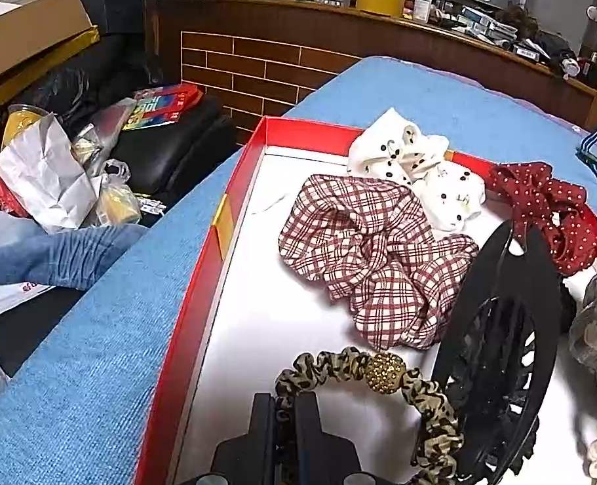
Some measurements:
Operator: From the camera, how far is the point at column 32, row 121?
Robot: 616mm
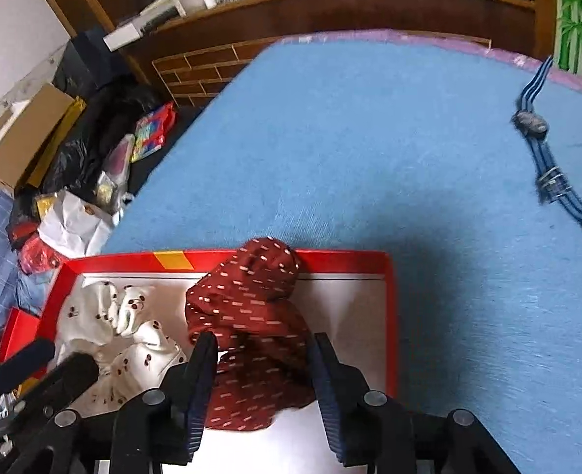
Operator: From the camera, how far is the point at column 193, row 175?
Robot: 287mm
